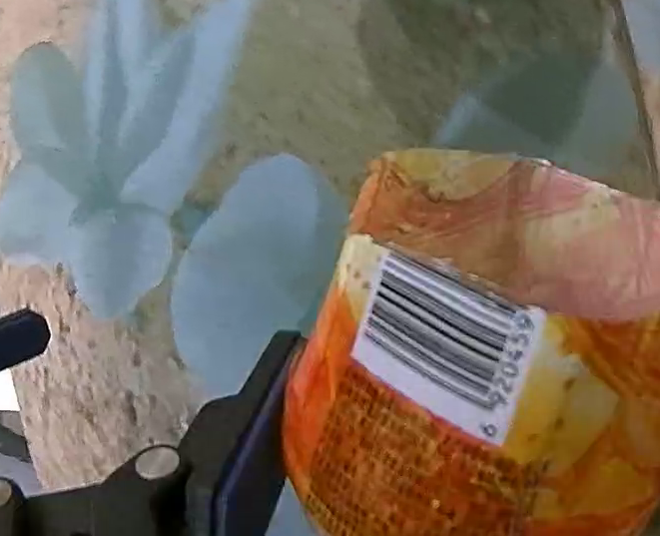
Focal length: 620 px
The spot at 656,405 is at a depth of 2.8 inches.
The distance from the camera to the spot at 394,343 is 3.1 inches.
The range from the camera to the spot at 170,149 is 8.8 inches.
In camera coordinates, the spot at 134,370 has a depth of 9.8 inches.
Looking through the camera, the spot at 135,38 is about 9.2 inches away.
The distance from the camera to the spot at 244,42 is 7.9 inches.
